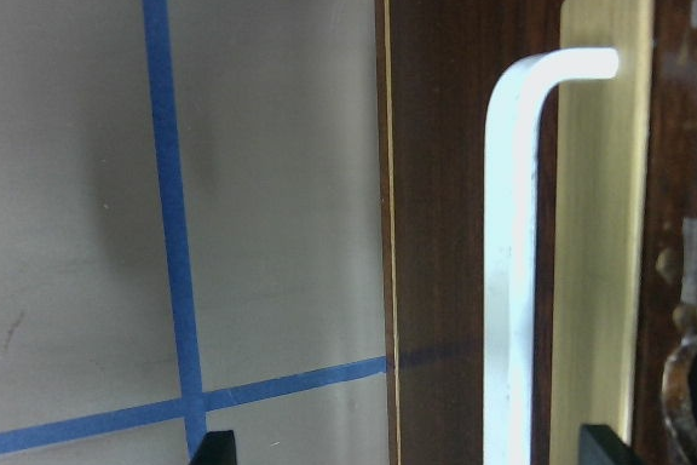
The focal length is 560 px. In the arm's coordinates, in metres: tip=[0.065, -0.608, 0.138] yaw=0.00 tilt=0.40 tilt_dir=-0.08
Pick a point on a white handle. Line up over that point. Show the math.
White handle: pixel (522, 90)
Going straight down, the gripper lands at: (283, 318)
Gap right in the image ≈ 0.020 m
Gap up in the image ≈ 0.095 m
Image right, in the arm's axes = (cos(yaw), sin(yaw)) = (cos(0.00), sin(0.00)) = (1.000, 0.000)
Image up, in the arm's axes = (-sin(yaw), cos(yaw)) = (0.000, 1.000)
Move = gap right * image right + gap up * image up = 0.020 * (1.000, 0.000) + 0.095 * (0.000, 1.000) = (0.020, 0.095) m
Goal = tip + move = (0.065, -0.608) + (0.020, 0.095) = (0.085, -0.513) m
Distance to move = sqrt(0.020^2 + 0.095^2) = 0.097 m
Lined up before moving (within 0.02 m)? 0.097 >= 0.02, so no
